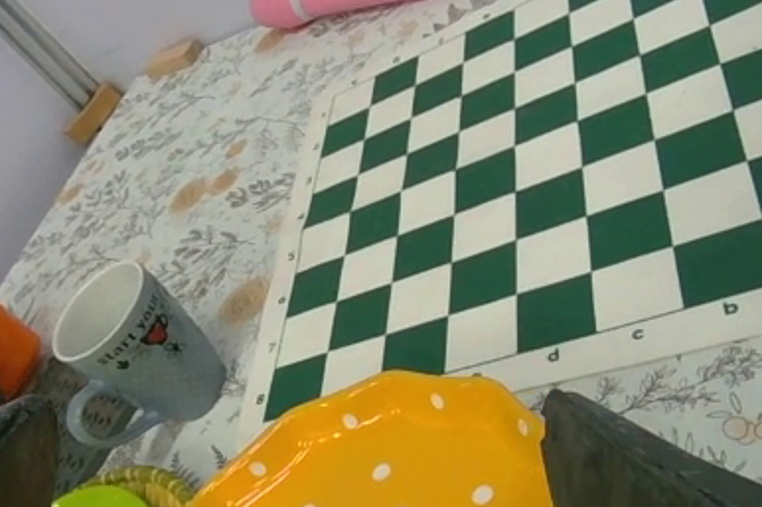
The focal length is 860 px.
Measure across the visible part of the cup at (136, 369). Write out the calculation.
Physical span ≈ 9.5 cm
Opposite edges: (103, 271), (155, 424)
Span in pixels = √((155 - 103)² + (424 - 271)²) = 162 px
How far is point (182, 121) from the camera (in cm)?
81.2
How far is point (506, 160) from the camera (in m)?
0.482
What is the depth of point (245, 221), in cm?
61.9
